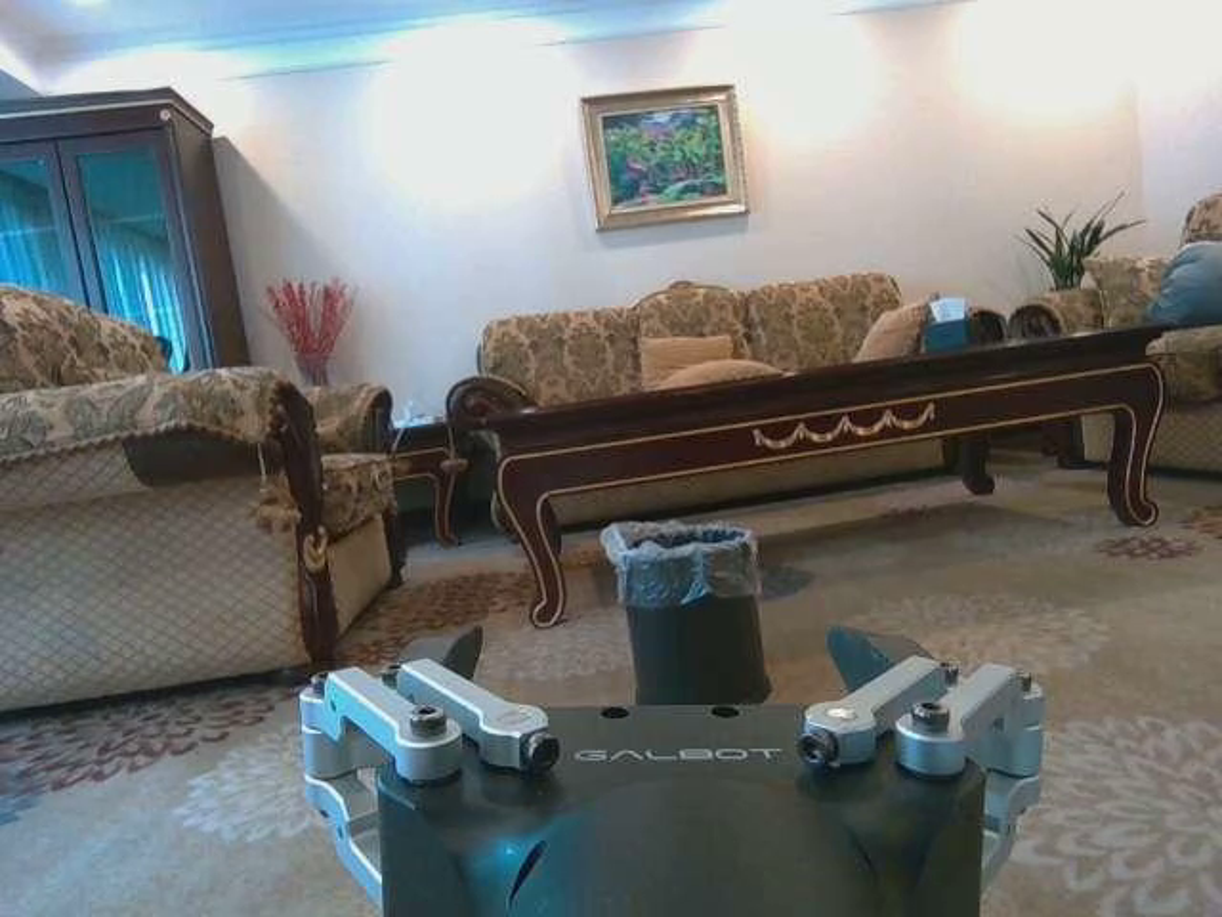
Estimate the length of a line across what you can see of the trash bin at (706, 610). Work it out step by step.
Real size ≈ 20.2 cm
Edges: (629, 618), (756, 605)
Apparent size = √((756 - 629)² + (618 - 605)²) = 128 px
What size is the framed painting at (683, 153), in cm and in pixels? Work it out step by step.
Real size ≈ 78.7 cm
Edges: (588, 164), (740, 147)
Apparent size = √((740 - 588)² + (164 - 147)²) = 153 px
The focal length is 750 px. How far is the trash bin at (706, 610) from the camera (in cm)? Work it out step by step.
Distance = focal length · real size / apparent size = 750 · 20.2 / 128 = 118.4 cm
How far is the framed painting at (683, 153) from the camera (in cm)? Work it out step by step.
Distance = focal length · real size / apparent size = 750 · 78.7 / 153 = 385.8 cm
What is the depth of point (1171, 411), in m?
2.309
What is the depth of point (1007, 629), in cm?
134.9
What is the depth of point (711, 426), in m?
1.780
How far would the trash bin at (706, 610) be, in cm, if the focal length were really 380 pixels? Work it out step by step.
Distance = focal length · real size / apparent size = 380 · 20.2 / 128 = 60.0 cm
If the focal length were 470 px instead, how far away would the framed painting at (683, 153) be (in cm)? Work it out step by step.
Distance = focal length · real size / apparent size = 470 · 78.7 / 153 = 241.8 cm
